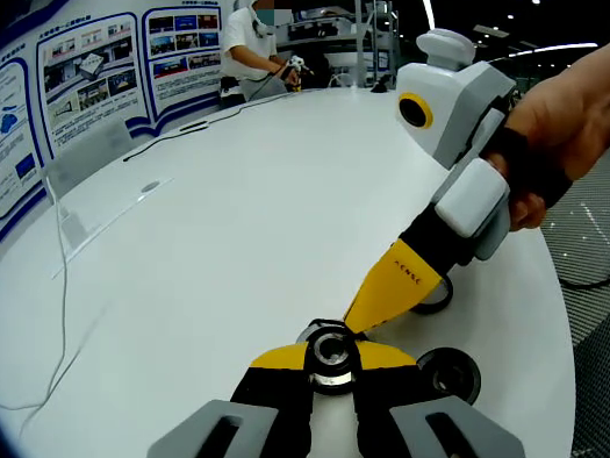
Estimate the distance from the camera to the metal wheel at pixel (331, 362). 11.3 cm
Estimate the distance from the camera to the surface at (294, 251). 21.7 cm
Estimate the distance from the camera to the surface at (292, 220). 25.6 cm
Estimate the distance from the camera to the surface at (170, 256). 23.1 cm
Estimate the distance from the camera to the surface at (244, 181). 34.7 cm
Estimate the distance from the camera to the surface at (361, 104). 81.3 cm
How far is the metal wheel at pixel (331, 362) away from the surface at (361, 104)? 90.0 cm
